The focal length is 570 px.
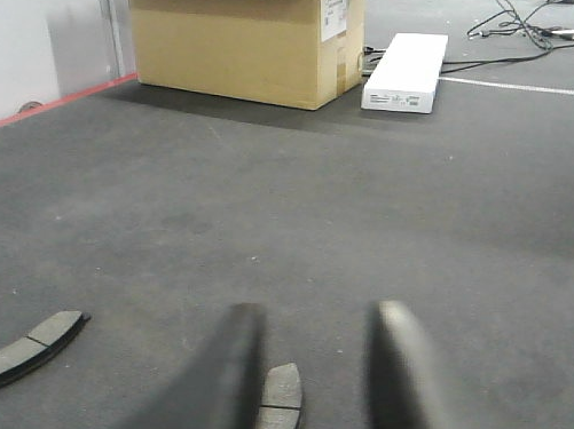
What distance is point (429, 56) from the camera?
132.7 cm

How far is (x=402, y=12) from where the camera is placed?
239.8 centimetres

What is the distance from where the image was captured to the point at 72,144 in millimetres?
994

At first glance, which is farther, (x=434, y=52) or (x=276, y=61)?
(x=434, y=52)

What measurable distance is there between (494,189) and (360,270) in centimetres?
29.7

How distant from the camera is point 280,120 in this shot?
108.7cm

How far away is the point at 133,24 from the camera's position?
1.249 metres

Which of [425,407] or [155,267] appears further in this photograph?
[155,267]

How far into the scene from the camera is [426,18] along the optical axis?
2230mm

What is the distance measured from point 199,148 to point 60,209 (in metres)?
0.269

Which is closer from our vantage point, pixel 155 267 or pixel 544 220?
pixel 155 267

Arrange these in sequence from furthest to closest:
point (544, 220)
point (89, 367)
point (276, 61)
point (276, 61), point (544, 220), point (89, 367)

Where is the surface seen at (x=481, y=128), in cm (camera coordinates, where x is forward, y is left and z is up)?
(103.2, -36.1, 15.9)

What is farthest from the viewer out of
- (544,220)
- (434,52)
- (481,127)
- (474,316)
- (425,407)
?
(434,52)

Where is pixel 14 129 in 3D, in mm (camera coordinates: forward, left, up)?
(1074, 501, 157)

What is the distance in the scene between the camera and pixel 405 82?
3.713ft

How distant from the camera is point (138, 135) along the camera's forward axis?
1.033 m

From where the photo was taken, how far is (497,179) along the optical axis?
32.85 inches

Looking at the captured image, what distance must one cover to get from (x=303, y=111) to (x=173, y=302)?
640mm

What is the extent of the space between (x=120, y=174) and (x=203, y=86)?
0.424 metres

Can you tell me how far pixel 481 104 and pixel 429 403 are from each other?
3.817ft

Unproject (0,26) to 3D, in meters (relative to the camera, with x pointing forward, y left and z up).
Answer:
(1.110, 0.546, 0.360)

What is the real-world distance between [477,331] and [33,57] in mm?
1056
